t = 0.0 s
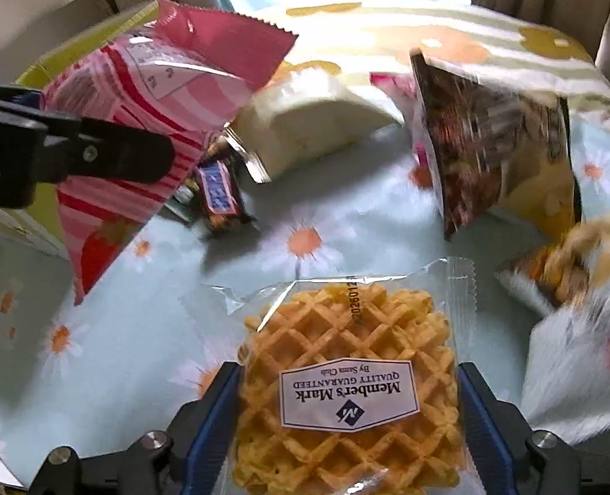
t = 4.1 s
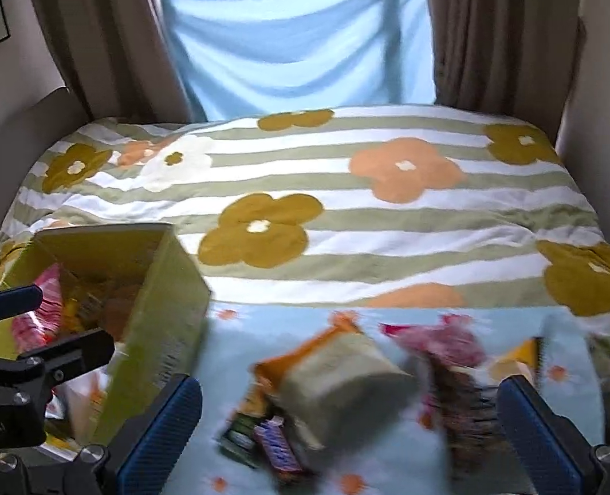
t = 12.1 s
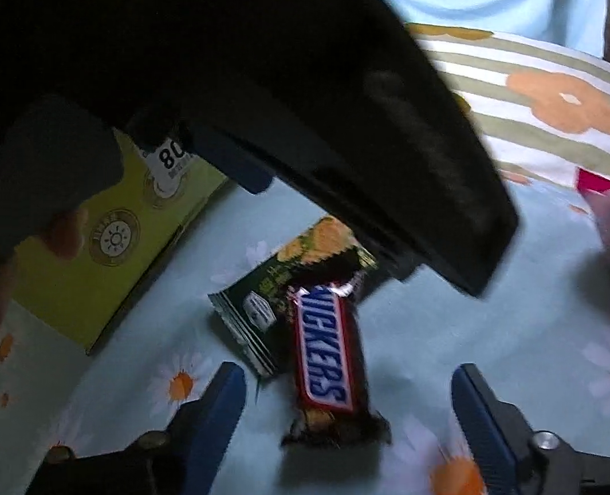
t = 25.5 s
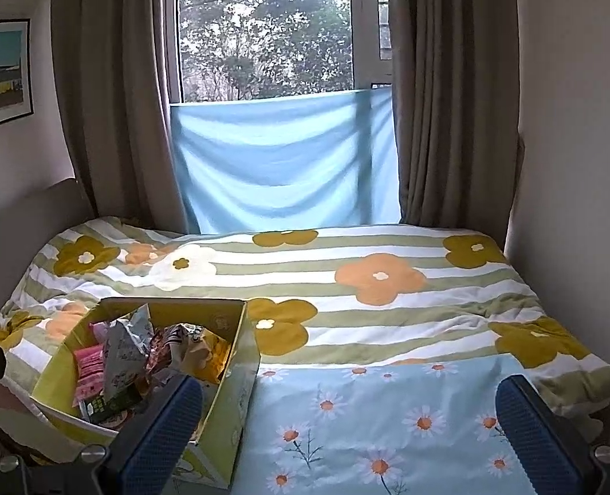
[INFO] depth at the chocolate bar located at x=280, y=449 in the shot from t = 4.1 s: 27.5 centimetres
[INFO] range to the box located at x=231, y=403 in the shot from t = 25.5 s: 40.3 centimetres
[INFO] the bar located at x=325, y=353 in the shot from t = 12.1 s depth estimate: 12.2 centimetres
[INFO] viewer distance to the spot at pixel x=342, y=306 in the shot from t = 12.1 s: 13.3 centimetres
